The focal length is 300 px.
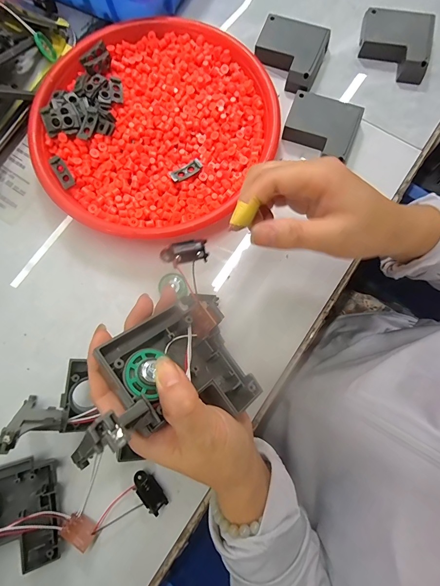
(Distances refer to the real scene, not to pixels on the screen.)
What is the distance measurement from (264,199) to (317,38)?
0.283m

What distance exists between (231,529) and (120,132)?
368 millimetres

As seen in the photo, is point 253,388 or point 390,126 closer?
point 253,388

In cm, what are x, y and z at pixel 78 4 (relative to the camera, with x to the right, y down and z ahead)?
(-17.4, -35.4, 37.2)

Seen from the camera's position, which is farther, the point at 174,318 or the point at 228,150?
the point at 228,150

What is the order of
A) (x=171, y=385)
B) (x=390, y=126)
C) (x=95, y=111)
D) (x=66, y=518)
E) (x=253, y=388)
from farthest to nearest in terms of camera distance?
(x=390, y=126) → (x=95, y=111) → (x=66, y=518) → (x=253, y=388) → (x=171, y=385)

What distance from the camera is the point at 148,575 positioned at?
26.1cm

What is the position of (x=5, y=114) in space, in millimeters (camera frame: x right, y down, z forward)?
(-253, -210, 357)

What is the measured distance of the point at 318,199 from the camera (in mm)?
189

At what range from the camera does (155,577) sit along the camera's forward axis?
0.870 ft

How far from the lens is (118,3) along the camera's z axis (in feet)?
1.119

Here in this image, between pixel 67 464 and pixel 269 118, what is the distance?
0.396 m

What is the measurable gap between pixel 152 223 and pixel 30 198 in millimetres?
152

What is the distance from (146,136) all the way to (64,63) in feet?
0.402

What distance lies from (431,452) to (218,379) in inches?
5.39

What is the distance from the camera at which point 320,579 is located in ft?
0.797

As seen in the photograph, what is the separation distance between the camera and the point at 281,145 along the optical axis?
0.341 m

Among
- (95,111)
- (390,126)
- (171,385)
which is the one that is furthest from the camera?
(390,126)

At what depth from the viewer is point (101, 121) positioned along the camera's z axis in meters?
0.313

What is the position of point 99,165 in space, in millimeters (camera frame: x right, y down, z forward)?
(-126, -133, 316)

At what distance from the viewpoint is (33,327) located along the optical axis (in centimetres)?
30.7

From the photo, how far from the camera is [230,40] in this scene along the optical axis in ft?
1.076

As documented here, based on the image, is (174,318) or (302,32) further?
(302,32)
